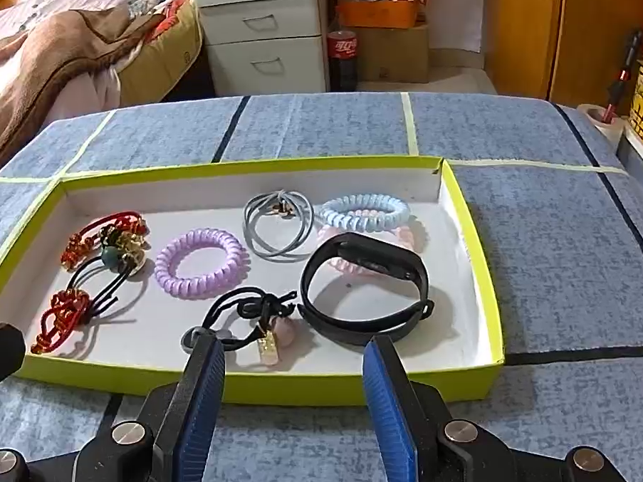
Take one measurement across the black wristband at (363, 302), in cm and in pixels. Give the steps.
Physical size ≈ 5.4 cm
Endpoints: (350, 344), (383, 241)
Size in pixels = sqrt((383 - 350)^2 + (344 - 241)^2) = 108 px
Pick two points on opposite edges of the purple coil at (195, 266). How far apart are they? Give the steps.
Physical size ≈ 5.3 cm
Endpoints: (161, 285), (240, 243)
Size in pixels = sqrt((240 - 161)^2 + (285 - 243)^2) = 89 px
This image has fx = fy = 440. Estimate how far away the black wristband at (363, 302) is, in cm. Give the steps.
Depth = focal length * physical size / size in pixels = 440 * 5.4 / 108 = 22.0 cm
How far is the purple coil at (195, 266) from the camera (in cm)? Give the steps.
Depth = focal length * physical size / size in pixels = 440 * 5.3 / 89 = 26.2 cm
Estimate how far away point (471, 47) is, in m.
1.590
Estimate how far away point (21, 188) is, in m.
0.366
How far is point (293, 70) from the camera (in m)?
1.361
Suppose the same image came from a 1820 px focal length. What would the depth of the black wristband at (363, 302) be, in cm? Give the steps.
Depth = focal length * physical size / size in pixels = 1820 * 5.4 / 108 = 91.0 cm
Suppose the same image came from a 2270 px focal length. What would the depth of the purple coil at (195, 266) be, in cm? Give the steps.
Depth = focal length * physical size / size in pixels = 2270 * 5.3 / 89 = 135.2 cm
